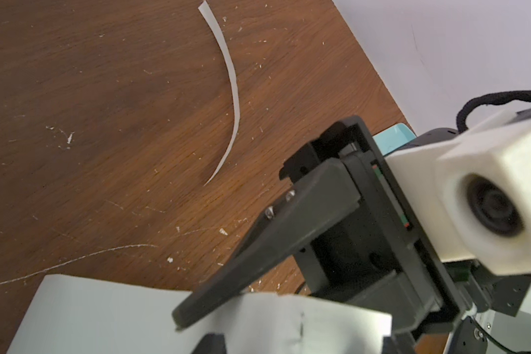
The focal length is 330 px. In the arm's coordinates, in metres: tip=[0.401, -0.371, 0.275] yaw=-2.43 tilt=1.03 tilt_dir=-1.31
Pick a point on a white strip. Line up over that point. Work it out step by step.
White strip: at (203, 9)
Where the gripper would land: (304, 339)
Offset right in the image ≈ 0.018 m, ignoring height (the point only appears left of the landing spot because of the viewpoint)
Offset up in the image ≈ 0.326 m
Image right, in the arm's axes = (cos(yaw), sin(yaw)) = (cos(-2.43), sin(-2.43)) = (-0.757, -0.653)
Image up, in the arm's axes = (-sin(yaw), cos(yaw)) = (0.653, -0.757)
Move = offset right × image right + offset up × image up = 0.018 × (-0.757, -0.653) + 0.326 × (0.653, -0.757) = (0.199, -0.259) m
Target = tip + move = (0.401, -0.371) + (0.199, -0.259) = (0.600, -0.630) m
Length of the move = √(0.199² + (-0.259)²) = 0.327 m
Lined up before the move (within 0.02 m)? 0.327 ≥ 0.02, so no
